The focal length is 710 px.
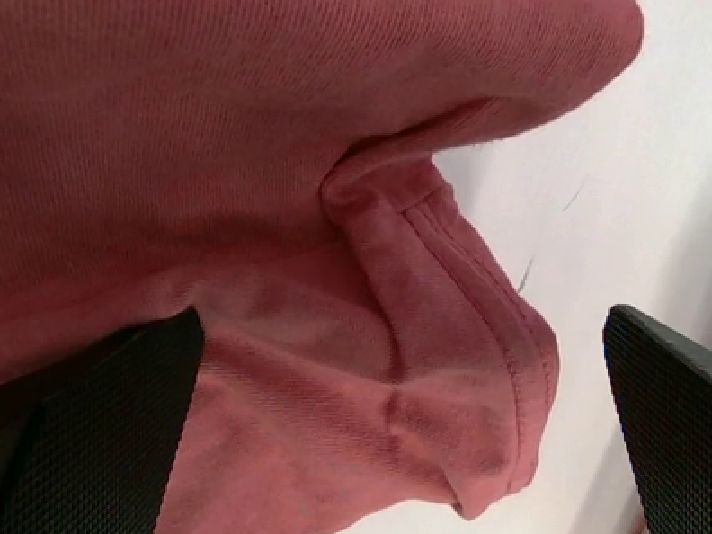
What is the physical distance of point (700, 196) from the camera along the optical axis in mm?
263

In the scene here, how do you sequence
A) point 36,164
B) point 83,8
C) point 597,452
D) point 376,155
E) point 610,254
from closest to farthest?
1. point 83,8
2. point 36,164
3. point 376,155
4. point 610,254
5. point 597,452

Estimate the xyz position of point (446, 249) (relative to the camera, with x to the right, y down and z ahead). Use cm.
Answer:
(2.0, -0.4, 15.0)

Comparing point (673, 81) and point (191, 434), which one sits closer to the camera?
point (191, 434)

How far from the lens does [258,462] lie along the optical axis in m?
0.167

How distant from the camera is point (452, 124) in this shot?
128 mm

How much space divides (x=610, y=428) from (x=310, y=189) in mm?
210

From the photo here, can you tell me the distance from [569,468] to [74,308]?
0.224 m

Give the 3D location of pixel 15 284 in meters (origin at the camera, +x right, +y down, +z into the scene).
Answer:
(-0.057, 0.003, 0.123)

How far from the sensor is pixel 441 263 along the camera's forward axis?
5.92 inches

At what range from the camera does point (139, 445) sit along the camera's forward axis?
0.121 metres

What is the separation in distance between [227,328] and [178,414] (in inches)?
0.78

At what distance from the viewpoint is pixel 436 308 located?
146 millimetres

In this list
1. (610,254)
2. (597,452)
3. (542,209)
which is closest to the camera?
(542,209)

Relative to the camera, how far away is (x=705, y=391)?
0.095 metres

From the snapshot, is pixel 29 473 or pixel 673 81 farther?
pixel 673 81

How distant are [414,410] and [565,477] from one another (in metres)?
0.153

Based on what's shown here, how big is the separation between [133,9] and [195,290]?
0.206 ft

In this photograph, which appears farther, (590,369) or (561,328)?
(590,369)

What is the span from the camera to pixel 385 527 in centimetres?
23.0

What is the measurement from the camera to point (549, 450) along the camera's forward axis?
0.891 feet

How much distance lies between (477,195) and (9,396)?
0.427 feet

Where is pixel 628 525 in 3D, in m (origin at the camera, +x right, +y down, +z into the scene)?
(0.135, 0.128, 0.344)
